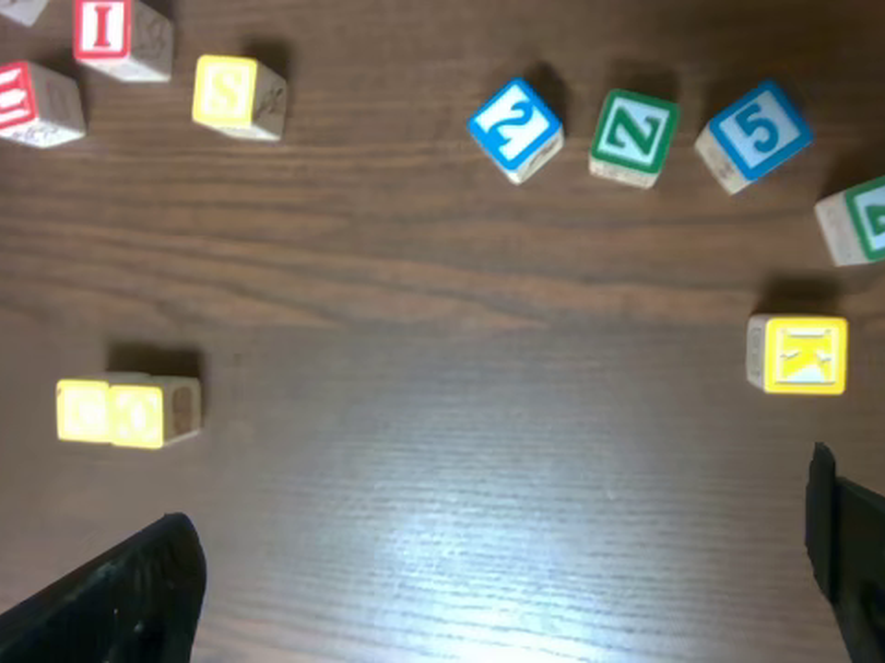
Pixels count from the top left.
(1) If the arm was aimed at the green-lettered block seen at column 637, row 120 but stopped at the yellow block seen at column 227, row 74, on which side of its target did it miss, right or left?
Solution: left
(2) Which is nearer the right edge of the frame, the green-lettered block seen at column 637, row 120 or the yellow block seen at column 227, row 74?
Solution: the green-lettered block
